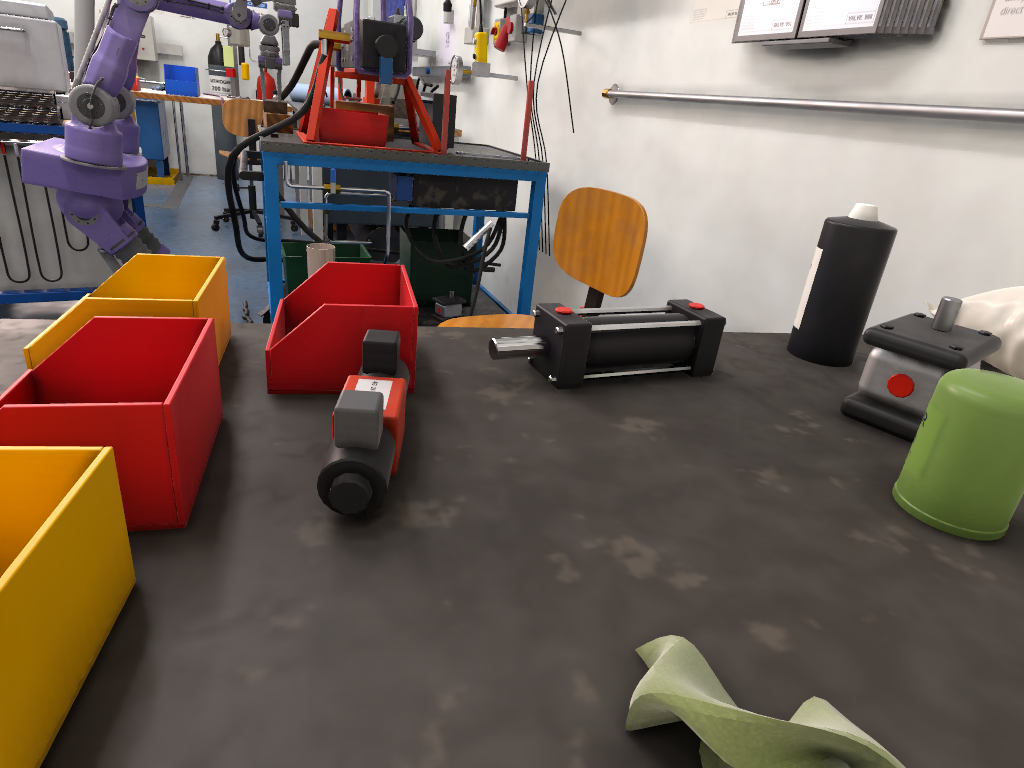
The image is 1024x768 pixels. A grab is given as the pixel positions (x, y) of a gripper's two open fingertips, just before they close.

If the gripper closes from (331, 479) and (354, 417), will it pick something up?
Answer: Yes

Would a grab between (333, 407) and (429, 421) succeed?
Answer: No

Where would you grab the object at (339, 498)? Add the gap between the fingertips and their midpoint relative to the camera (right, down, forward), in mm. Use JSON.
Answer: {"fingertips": [[320, 424], [420, 428]], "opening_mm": 68, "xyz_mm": [-97, 30, 438]}

